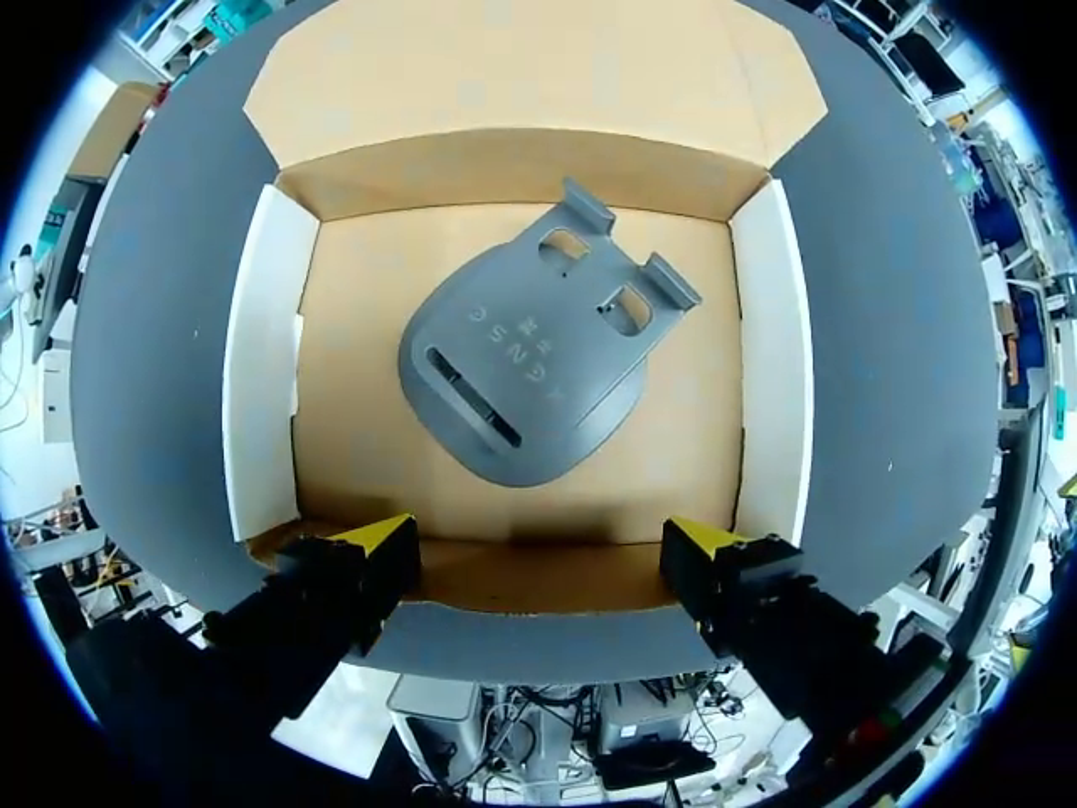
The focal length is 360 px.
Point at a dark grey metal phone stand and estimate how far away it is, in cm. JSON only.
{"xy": [495, 388], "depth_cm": 11.2}
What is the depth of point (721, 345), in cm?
12.6
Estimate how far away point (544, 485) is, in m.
0.126
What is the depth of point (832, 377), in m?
0.126
